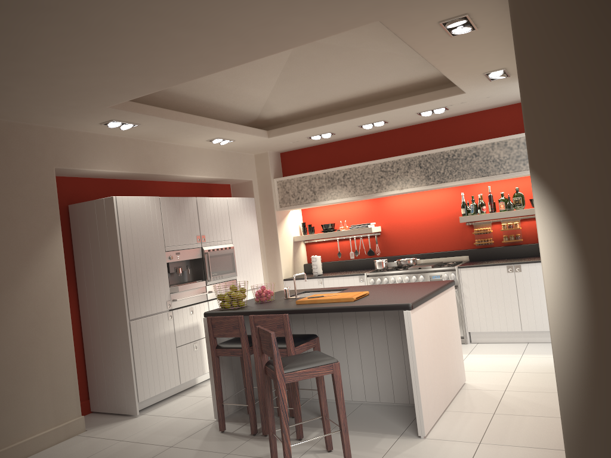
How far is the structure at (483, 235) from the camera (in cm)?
740.0
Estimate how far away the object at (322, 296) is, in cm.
483.4
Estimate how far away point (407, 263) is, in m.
7.66
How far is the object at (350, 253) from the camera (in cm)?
847.9
